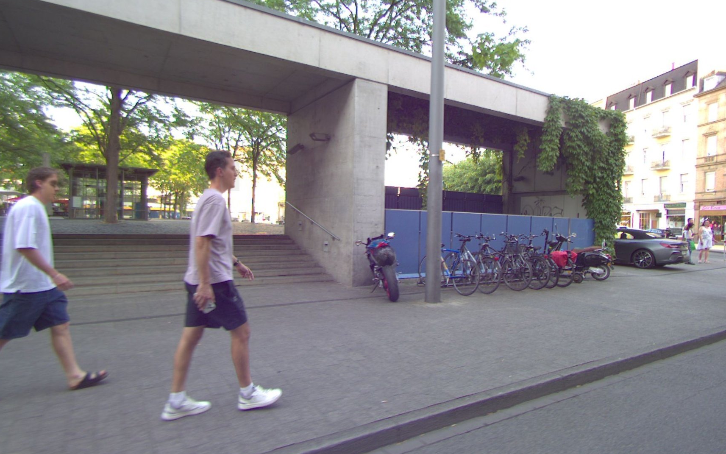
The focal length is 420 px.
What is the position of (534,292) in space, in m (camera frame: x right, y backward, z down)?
(3.42, -8.25, 1.25)

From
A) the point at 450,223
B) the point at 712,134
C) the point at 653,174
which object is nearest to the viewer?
the point at 450,223

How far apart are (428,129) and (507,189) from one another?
1036 centimetres

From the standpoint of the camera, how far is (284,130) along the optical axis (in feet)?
39.0

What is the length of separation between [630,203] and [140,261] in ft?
207

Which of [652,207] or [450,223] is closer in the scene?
[450,223]

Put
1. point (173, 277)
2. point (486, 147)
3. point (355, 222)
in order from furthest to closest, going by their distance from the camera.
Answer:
point (486, 147) > point (355, 222) > point (173, 277)

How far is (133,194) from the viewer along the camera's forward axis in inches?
1517

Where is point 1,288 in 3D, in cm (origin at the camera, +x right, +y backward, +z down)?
(-265, -310, 43)

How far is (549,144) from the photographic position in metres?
12.0

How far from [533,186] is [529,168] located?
0.71m

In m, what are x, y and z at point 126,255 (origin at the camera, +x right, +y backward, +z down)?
(-4.83, -8.62, 0.56)

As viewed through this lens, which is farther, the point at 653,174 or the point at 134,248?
the point at 653,174

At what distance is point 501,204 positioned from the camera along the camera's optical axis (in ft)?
54.6

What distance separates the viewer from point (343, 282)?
28.6ft

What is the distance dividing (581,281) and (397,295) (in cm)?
525

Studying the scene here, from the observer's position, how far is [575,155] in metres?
12.6

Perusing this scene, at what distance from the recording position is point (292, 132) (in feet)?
37.0

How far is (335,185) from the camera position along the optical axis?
9183mm

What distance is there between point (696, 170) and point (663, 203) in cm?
552

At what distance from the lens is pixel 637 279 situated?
10.5m

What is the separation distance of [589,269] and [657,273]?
3385 millimetres

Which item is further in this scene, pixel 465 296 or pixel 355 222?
pixel 355 222
